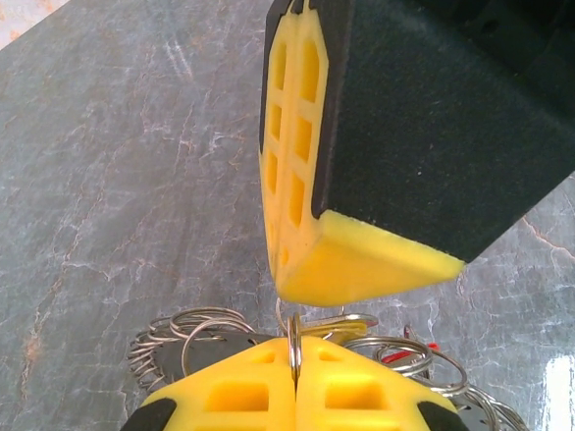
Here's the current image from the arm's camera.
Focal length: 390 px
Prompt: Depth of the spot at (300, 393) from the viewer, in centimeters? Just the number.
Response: 6.7

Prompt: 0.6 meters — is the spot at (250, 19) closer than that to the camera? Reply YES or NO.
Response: YES.

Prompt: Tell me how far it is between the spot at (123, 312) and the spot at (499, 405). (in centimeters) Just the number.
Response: 23.0

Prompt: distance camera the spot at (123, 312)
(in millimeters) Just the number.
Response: 258

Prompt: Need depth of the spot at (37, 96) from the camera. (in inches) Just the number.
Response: 16.8

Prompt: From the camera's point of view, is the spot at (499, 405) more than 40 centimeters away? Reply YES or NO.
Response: NO.

